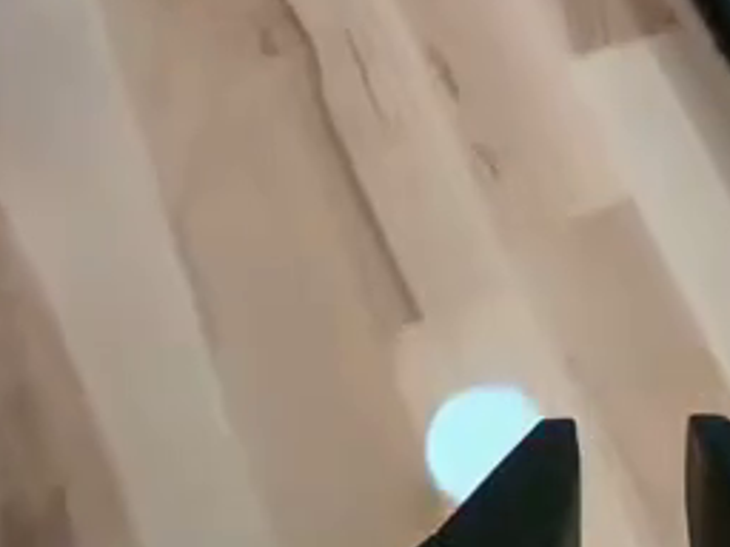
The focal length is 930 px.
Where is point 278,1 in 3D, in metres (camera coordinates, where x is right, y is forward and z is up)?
(-0.027, 0.322, 0.089)

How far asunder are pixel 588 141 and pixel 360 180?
0.073 metres

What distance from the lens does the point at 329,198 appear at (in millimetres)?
289

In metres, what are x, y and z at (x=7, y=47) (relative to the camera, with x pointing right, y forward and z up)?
(-0.108, 0.319, 0.070)

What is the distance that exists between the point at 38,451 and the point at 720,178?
0.210 m

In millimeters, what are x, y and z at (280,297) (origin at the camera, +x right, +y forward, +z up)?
(-23, 277, -7)

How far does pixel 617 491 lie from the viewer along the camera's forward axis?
24.5cm

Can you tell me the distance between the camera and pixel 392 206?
0.287 metres

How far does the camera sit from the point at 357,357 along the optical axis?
0.877 feet

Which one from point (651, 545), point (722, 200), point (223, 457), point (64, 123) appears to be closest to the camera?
point (651, 545)

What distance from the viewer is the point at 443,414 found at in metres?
0.258

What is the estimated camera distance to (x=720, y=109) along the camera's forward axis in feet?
0.963

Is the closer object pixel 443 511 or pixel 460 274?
pixel 443 511

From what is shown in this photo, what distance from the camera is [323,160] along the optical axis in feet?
0.967

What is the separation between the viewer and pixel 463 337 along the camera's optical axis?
10.52 inches

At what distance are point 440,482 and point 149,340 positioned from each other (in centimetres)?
9.0

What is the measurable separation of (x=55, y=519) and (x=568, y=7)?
220 mm

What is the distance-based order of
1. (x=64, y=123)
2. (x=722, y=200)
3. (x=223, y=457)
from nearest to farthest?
(x=223, y=457), (x=722, y=200), (x=64, y=123)

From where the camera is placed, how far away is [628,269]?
272mm

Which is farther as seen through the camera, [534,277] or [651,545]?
[534,277]

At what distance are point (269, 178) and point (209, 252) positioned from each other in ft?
0.095

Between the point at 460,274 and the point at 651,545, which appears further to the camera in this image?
the point at 460,274

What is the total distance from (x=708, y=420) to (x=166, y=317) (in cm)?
20.0
